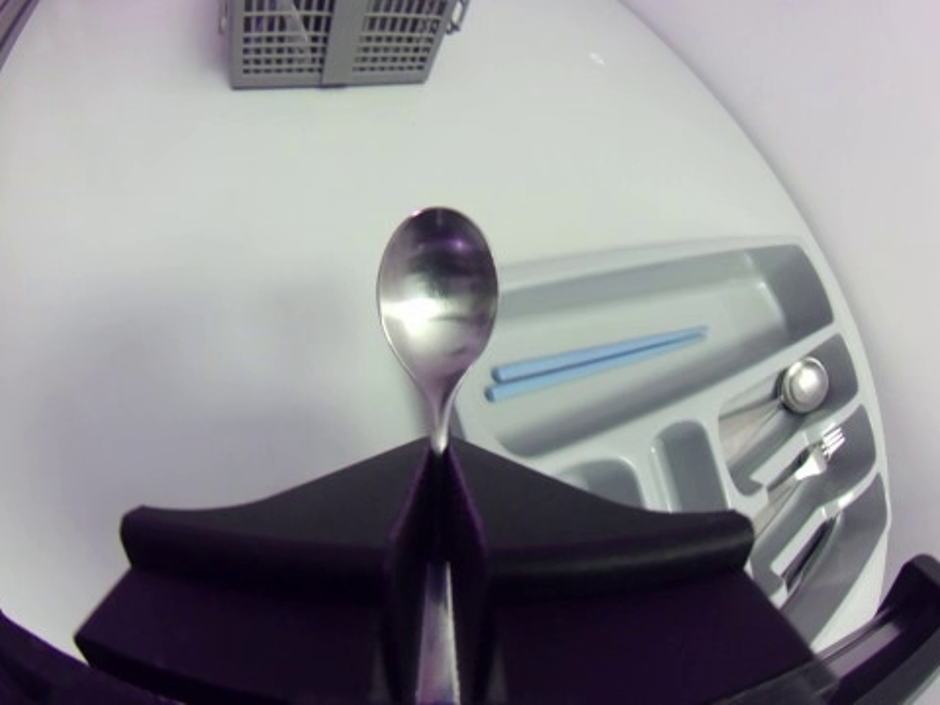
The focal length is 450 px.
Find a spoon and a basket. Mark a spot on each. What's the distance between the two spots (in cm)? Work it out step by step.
Spoon: pixel (437, 271), depth ≈ 9.7 cm
Basket: pixel (308, 42), depth ≈ 22.8 cm
Offset in the image plane ≈ 18.8 cm
Depth offset = 22.8 − 9.7 = 13.1 cm
Total distance = √(offset in the image plane² + depth offset²) = √(18.8² + 13.1²) = 22.9 cm
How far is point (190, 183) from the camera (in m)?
0.21
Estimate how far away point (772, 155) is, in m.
0.48
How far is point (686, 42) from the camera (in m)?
0.53
